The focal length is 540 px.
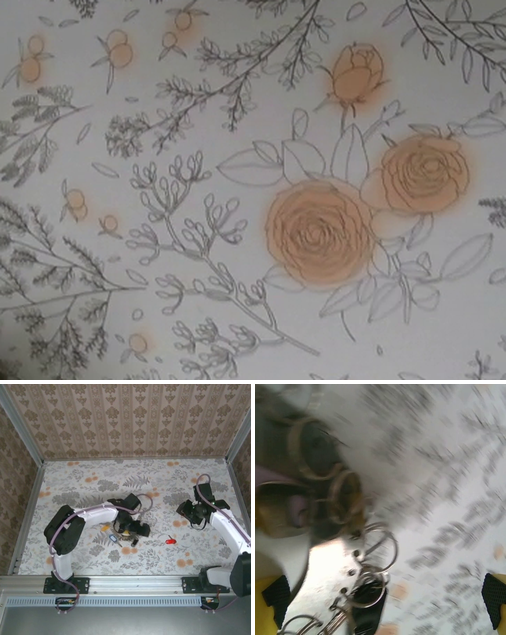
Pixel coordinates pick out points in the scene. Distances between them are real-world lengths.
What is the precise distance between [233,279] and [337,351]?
4.7cm

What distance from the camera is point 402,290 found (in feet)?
0.628

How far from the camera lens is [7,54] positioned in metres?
0.234

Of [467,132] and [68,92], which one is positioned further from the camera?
[68,92]

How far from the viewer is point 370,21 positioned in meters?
0.181

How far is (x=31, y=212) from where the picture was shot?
244 mm

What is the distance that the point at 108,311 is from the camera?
237 millimetres

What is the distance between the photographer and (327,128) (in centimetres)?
19.1

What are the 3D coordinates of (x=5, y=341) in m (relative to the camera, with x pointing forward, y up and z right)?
(0.264, -0.078, -0.127)

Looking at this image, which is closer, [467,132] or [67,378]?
[467,132]

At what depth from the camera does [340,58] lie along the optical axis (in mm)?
186

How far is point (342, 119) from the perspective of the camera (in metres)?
0.189

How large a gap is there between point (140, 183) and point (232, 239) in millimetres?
45

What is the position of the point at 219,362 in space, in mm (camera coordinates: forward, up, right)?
(221, -71, -14)

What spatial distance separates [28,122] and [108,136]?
44 millimetres

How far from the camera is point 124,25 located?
0.212 meters

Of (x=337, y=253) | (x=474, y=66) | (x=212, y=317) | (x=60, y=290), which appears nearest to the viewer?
(x=474, y=66)

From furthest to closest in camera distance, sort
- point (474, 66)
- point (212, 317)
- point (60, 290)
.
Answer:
point (60, 290) → point (212, 317) → point (474, 66)

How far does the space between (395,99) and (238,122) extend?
0.181 ft

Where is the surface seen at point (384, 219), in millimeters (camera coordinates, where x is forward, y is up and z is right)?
(190, -10, 45)

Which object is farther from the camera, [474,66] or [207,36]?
[207,36]

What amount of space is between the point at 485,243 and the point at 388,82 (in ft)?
0.198

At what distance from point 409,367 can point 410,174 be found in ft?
0.226
